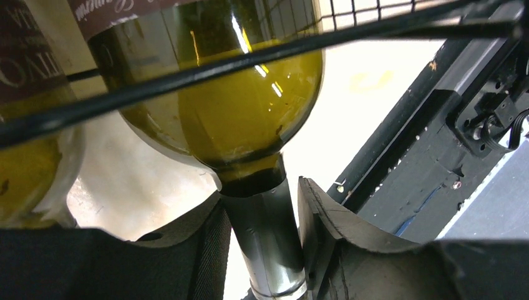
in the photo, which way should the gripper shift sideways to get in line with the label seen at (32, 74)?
left
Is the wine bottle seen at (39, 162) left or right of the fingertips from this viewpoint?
left
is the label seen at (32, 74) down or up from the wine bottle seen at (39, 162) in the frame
up
